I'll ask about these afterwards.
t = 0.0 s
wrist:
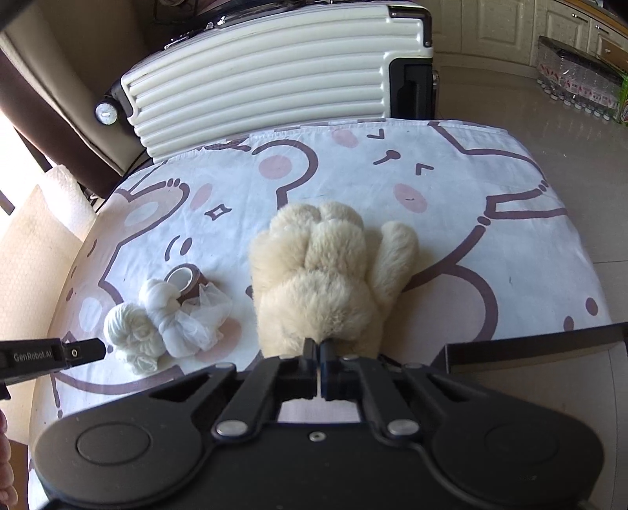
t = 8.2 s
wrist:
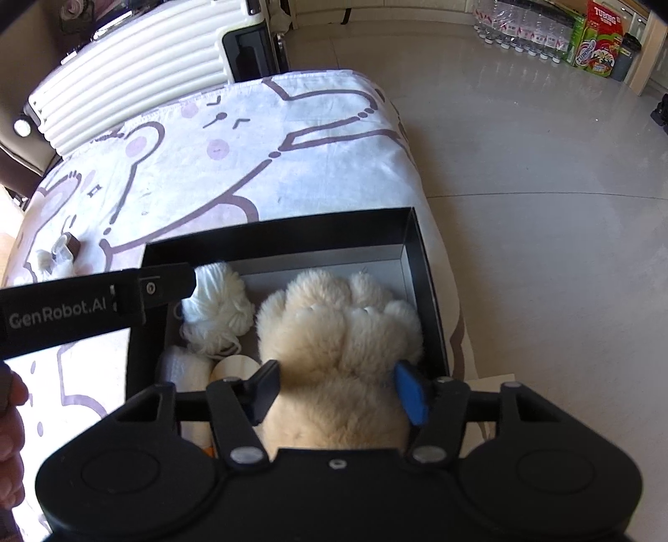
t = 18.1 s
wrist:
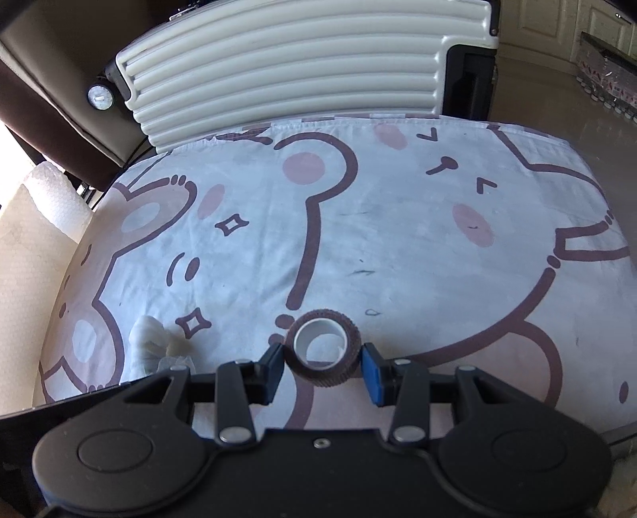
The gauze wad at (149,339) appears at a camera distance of 17.4 cm.
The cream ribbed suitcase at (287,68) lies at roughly 22.8 cm from the camera.
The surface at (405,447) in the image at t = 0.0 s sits 4.6 cm from the camera.
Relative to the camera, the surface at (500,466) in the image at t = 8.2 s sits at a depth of 4.2 cm.
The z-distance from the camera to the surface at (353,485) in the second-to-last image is 4.5 cm.
